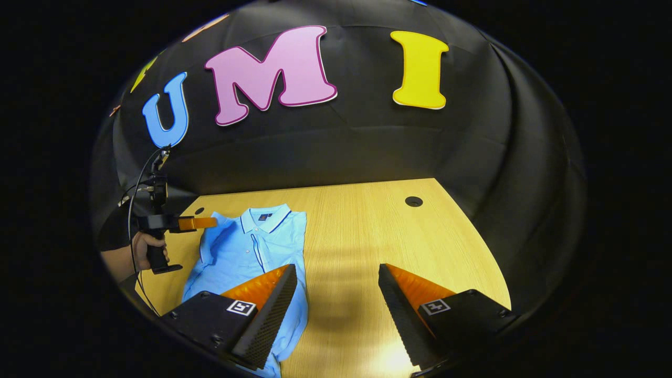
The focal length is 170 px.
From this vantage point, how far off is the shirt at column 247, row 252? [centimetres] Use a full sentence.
The shirt at column 247, row 252 lies at roughly 36.2 centimetres from the camera.

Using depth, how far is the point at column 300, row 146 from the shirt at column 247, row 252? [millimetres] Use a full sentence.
Going straight from the point at column 300, row 146 to the shirt at column 247, row 252 covers 368 millimetres.

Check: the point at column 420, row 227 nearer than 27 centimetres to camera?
Nope.

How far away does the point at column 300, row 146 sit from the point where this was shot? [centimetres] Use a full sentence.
In camera coordinates, the point at column 300, row 146 has a depth of 47.6 centimetres.

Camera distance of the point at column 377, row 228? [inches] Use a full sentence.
Along the camera's viewing axis, the point at column 377, row 228 is 15.7 inches out.

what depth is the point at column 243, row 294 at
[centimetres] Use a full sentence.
Along the camera's viewing axis, the point at column 243, row 294 is 8.0 centimetres out.

